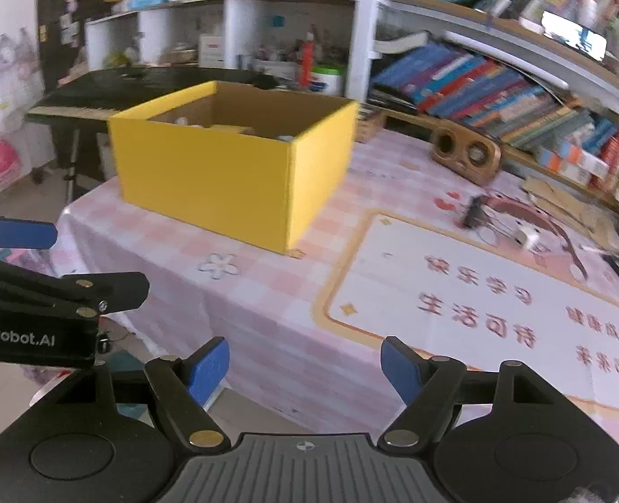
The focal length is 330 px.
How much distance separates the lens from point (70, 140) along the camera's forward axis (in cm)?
178.6

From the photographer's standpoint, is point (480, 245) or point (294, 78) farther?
point (294, 78)

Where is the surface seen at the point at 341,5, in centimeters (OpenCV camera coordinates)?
(10.3, -75.6, 81.0)

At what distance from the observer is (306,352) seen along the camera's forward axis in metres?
0.27

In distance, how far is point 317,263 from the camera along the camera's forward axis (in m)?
0.33

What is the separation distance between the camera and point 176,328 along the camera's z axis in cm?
34.9

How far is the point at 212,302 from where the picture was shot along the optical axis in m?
0.29

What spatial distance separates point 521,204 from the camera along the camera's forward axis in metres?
0.51

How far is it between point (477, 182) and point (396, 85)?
13.77 inches

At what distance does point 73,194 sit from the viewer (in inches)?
43.84

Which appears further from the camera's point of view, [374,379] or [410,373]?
[374,379]

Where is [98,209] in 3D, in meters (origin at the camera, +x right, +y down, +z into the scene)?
(-0.274, -0.058, 0.368)

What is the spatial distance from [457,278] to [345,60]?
79.0cm

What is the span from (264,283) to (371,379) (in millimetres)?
126

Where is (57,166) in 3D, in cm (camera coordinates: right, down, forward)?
(-192.0, -67.2, 195.1)

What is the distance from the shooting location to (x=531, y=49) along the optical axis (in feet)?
1.80

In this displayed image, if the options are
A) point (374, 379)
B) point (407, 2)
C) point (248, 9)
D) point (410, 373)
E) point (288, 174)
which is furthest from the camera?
point (248, 9)

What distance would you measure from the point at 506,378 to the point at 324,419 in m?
0.28

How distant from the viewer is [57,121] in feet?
2.42

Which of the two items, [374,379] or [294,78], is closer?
[374,379]

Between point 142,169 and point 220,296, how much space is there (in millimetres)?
180

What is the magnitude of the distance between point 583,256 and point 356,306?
0.43 meters

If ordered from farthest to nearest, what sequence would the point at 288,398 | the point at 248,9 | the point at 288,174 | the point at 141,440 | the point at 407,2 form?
the point at 248,9
the point at 407,2
the point at 288,398
the point at 288,174
the point at 141,440
